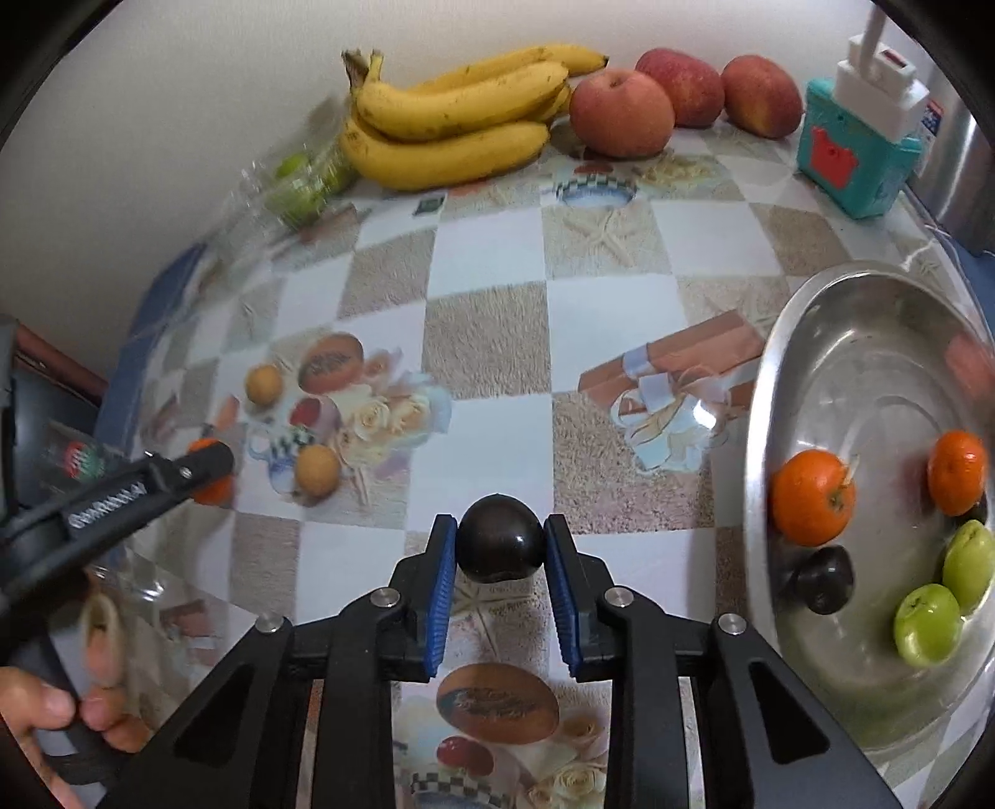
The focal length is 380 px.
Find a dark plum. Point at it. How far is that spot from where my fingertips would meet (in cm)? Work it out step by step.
Where the fingertips would meet: at (498, 533), depth ~ 12.9 cm
Dark plum: at (501, 546), depth ~ 10.7 cm
Forward = object depth - fingertip depth = 10.7 - 12.9 = -2.2 cm
Right of the fingertips ~ 0.1 cm
Down from the fingertips ~ -0.2 cm
Total distance = sqrt(forward**2 + right**2 + down**2) = sqrt((-2.2)**2 + 0.1**2 + (-0.2)**2) = 2.2 cm
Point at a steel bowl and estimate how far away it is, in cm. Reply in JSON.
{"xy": [756, 436], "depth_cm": 10.7}
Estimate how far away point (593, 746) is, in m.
0.112
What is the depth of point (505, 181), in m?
0.222
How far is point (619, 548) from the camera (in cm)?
13.9
